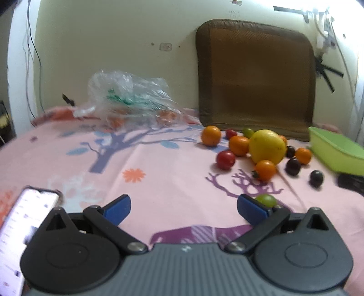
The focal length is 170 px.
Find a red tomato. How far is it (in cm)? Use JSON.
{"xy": [225, 160], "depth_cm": 24.0}
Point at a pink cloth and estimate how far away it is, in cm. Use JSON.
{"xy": [159, 164], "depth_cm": 25.3}
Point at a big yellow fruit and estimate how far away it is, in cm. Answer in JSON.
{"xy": [267, 146], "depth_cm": 23.1}
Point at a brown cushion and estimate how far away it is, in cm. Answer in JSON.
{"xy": [254, 77], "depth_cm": 41.8}
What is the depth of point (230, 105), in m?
0.464
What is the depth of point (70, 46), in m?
0.397
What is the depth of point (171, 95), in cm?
47.8
